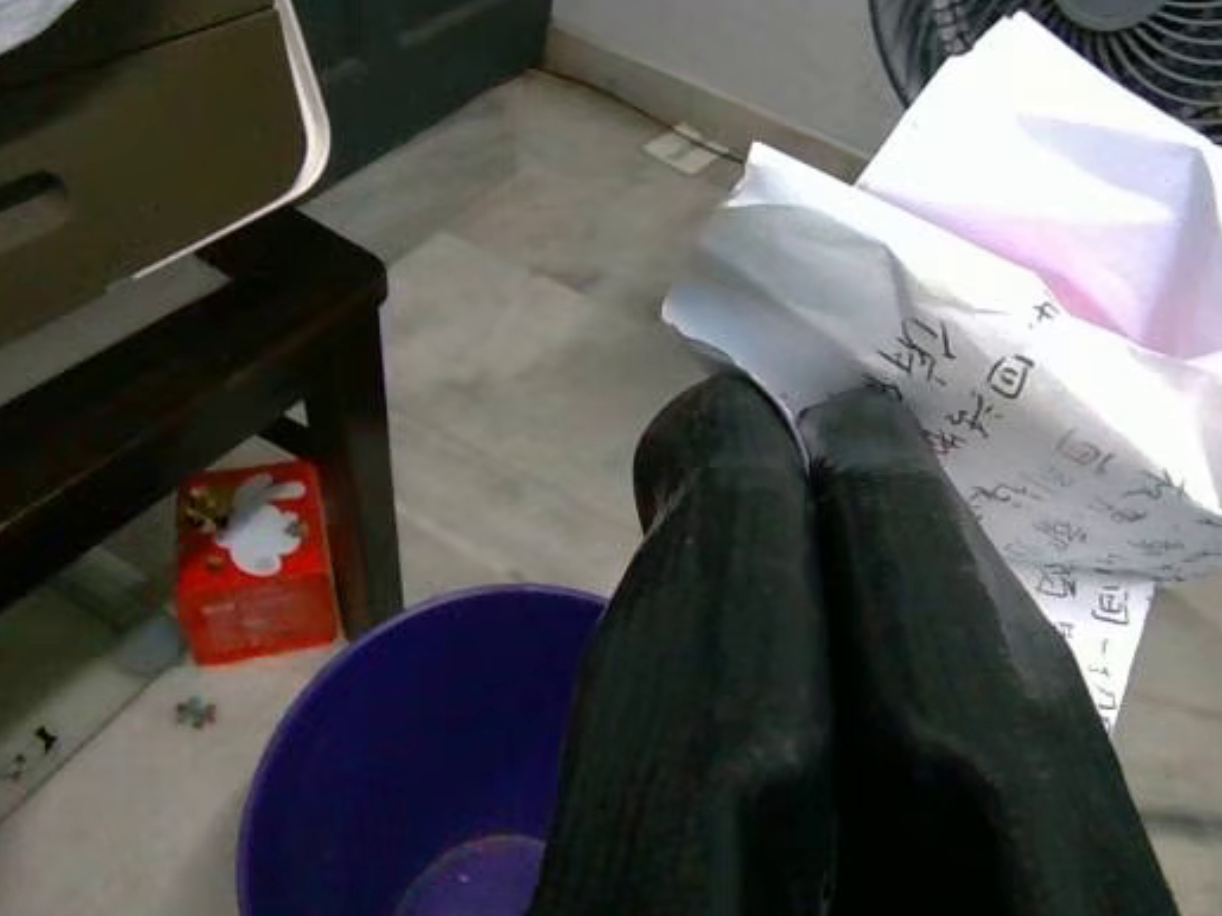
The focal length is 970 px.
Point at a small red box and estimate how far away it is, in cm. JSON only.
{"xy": [252, 558], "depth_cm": 76.7}
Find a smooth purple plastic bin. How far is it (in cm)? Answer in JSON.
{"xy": [428, 879], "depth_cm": 72.6}
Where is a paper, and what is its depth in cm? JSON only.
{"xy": [1154, 392], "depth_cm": 9.0}
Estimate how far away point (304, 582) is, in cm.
78.1
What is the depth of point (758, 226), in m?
0.091
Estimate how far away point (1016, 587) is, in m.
0.067
